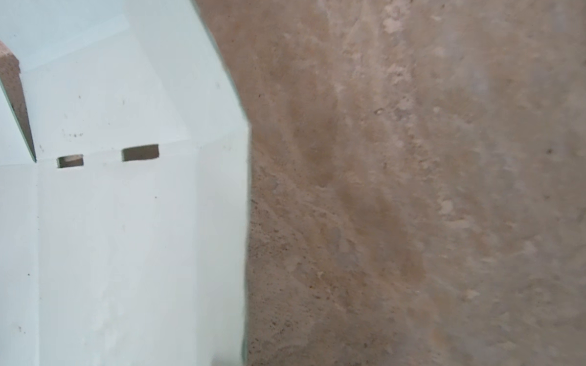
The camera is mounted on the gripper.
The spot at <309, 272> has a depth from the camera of 0.125m.
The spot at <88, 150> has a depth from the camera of 0.130m.
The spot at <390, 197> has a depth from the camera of 0.123m.
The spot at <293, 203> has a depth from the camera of 0.127m.
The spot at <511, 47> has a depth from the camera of 0.121m.
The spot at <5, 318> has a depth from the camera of 0.136m.
